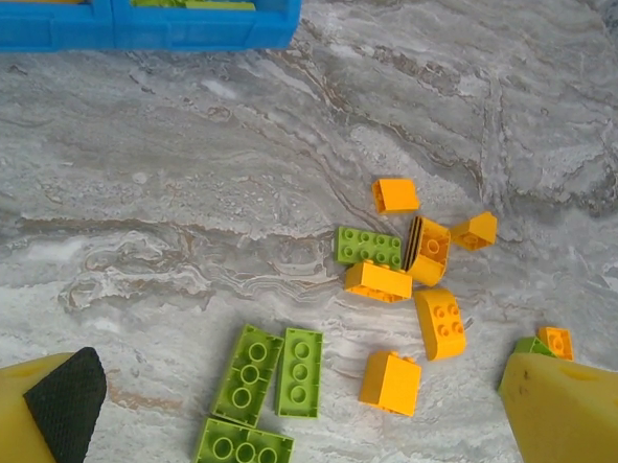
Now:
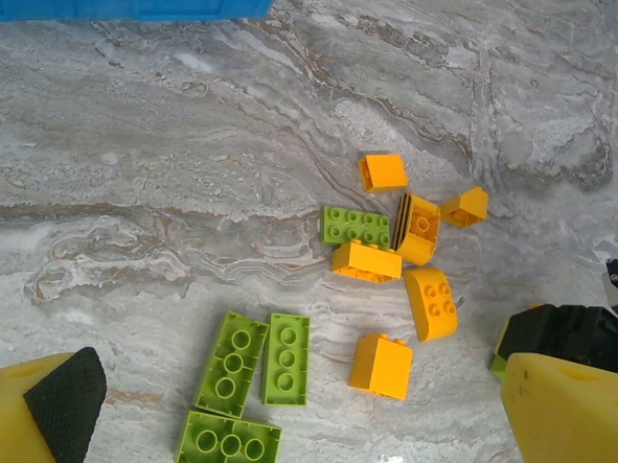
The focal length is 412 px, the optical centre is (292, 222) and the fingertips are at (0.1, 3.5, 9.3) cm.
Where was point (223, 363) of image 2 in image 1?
[240, 374]
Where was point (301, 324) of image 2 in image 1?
[314, 339]
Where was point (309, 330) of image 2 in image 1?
[321, 346]
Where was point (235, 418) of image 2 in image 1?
[250, 427]
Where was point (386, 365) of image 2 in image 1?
[395, 382]
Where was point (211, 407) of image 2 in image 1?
[228, 415]
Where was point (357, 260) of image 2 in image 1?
[369, 279]
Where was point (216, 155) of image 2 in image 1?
[238, 176]
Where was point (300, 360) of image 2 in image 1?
[313, 374]
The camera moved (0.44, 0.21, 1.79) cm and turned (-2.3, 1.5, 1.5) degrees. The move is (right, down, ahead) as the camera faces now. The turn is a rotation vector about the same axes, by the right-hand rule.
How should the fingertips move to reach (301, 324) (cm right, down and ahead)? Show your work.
Same point in image 1: (314, 339)
Lens distortion: small
Corrected for the turn = (314, 339) rotated by (2.3, -1.5, -1.5) degrees = (306, 321)
Shift in x = 306 - 301 = 5 px, too small to triangulate
Depth by eye ≈ 31.2 cm
Right of the camera = (x - centre x) · depth / focal length = (301 - 292) · 31.2 / 412 = 0.7 cm
Down from the camera = (y - centre y) · depth / focal length = (324 - 222) · 31.2 / 412 = 7.7 cm
Offset = (right, down, depth) - fingertips = (0.7, 7.7, 31.2) - (0.1, 3.5, 9.3) = (0.6, 4.2, 21.9) cm
Between the fingers? no
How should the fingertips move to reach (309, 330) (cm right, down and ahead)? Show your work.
Same point in image 1: (321, 346)
Lens distortion: small
Corrected for the turn = (321, 346) rotated by (2.3, -1.5, -1.5) degrees = (313, 327)
Shift in x = 313 - 309 = 4 px, too small to triangulate
Depth by eye ≈ 30.8 cm
Right of the camera = (x - centre x) · depth / focal length = (309 - 292) · 30.8 / 412 = 1.3 cm
Down from the camera = (y - centre y) · depth / focal length = (330 - 222) · 30.8 / 412 = 8.1 cm
Offset = (right, down, depth) - fingertips = (1.3, 8.1, 30.8) - (0.1, 3.5, 9.3) = (1.2, 4.6, 21.5) cm
Between the fingers? no
